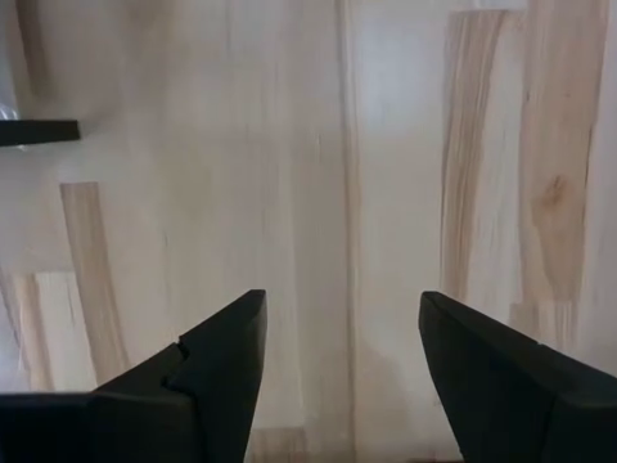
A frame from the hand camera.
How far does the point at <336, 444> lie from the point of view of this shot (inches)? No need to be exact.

11 in

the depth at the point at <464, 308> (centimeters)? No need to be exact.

9 cm

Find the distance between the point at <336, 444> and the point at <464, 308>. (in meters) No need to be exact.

0.22 m

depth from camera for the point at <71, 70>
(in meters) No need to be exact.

0.22 m

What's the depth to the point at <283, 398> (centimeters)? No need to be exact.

27 cm

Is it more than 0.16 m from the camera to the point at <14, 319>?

yes

